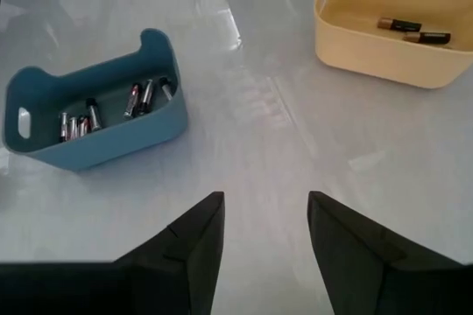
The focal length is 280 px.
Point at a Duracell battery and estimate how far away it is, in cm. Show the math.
Location: (392, 24)
Opposite edges: (379, 22), (419, 28)
Size in pixels = sqrt((419 - 379)^2 + (28 - 22)^2) = 40 px
Physical size ≈ 4.2 cm
Distance from the camera = focal length * physical size / size in pixels = 280 * 4.2 / 40 = 29.4 cm
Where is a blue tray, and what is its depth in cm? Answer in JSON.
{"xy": [47, 94], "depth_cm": 29.1}
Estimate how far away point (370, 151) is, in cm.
26.0
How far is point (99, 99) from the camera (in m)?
0.32
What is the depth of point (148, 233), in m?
0.25
